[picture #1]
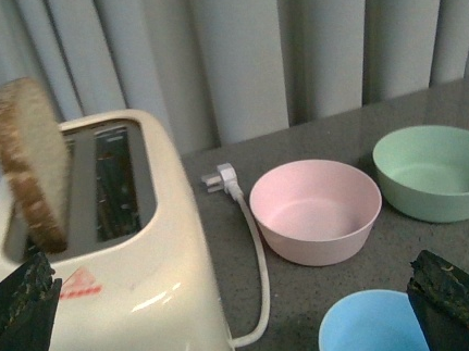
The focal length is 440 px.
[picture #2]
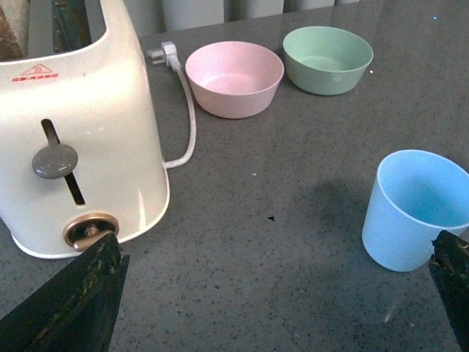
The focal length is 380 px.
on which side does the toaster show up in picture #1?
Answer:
left
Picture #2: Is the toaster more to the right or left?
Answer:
left
